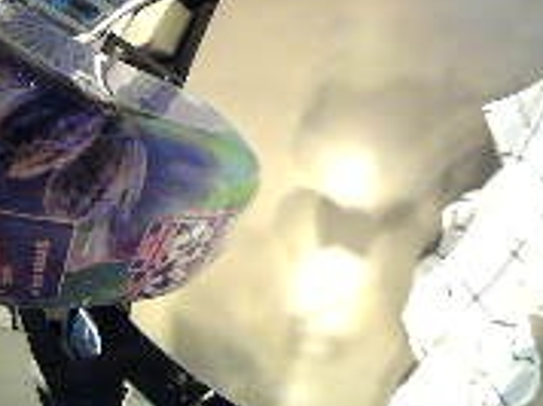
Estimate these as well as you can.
(1) Would you say the point at x=160, y=331 lies more than 30 cm from where the camera is?
Options: Yes | No
Solution: Yes
(2) Checking: how far is the point at x=382, y=303 from my camera right now?
Options: 67.3 cm | 40.8 cm | 24.8 cm | 15.0 cm
Solution: 24.8 cm
(3) The point at x=355, y=44: less than 48 cm from camera?
Options: Yes | No
Solution: Yes
